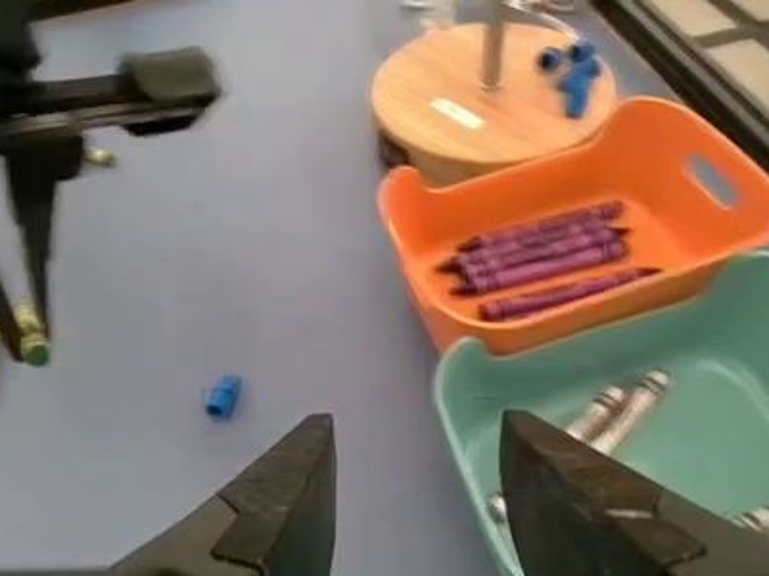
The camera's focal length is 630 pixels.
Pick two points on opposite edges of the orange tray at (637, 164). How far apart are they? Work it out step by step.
Real size ≈ 15.8 cm
Edge pixels: (405, 275), (760, 169)
Apparent size = √((760 - 405)² + (275 - 169)²) = 370 px
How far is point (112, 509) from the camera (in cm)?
26.6
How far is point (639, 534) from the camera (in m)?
0.064
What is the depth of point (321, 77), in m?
0.445
